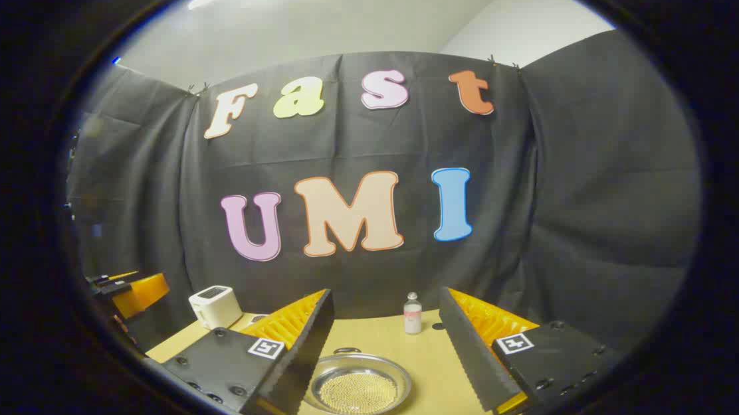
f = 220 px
The distance separating the spot at pixel (540, 92) and the small bottle at (413, 313) is roughly 1.141 m.
The distance separating the spot at pixel (497, 148) and the spot at pixel (386, 318) is roughly 0.921 m.
The distance separating the spot at pixel (407, 364) and the spot at pixel (524, 170) is roughly 0.925 m.
The distance separating the spot at pixel (554, 129) and the spot at pixel (559, 251) is roughly 0.552 m.
The distance between the lens and the small bottle at (413, 313) is 0.624 m.
Looking at the spot at pixel (407, 364) and the spot at pixel (554, 129), what sits nearer the lens is the spot at pixel (407, 364).
By my estimate, the spot at pixel (497, 148) is 0.725 m from the camera.
Between the spot at pixel (524, 170) and the spot at pixel (559, 251), the one more in the foreground is the spot at pixel (559, 251).
